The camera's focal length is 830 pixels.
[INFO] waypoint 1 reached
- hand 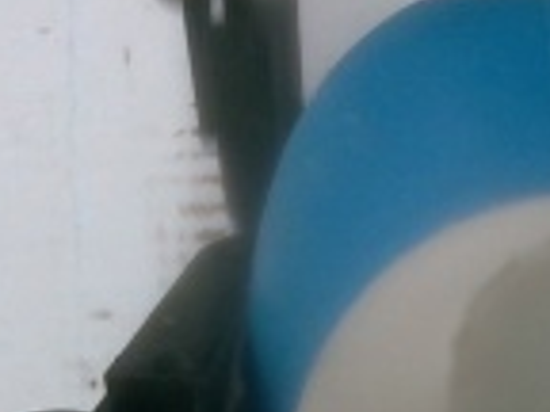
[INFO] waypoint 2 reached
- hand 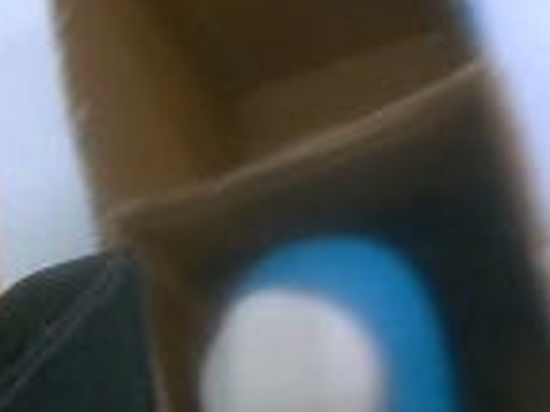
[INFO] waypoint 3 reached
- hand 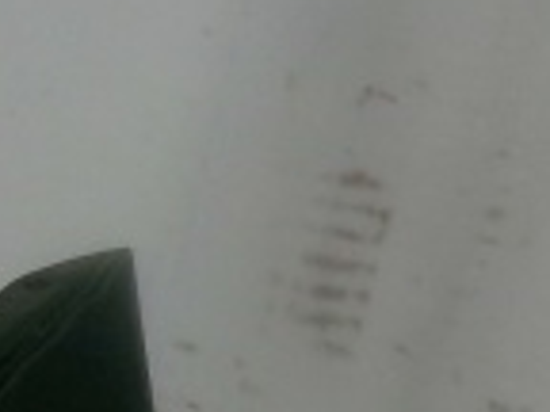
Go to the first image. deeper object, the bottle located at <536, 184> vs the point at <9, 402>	The point at <9, 402>
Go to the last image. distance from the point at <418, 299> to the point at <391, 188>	0.04 m
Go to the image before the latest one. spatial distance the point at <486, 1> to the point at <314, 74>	0.08 m
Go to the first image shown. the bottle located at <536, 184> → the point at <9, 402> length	0.37 m
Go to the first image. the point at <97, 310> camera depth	0.38 m
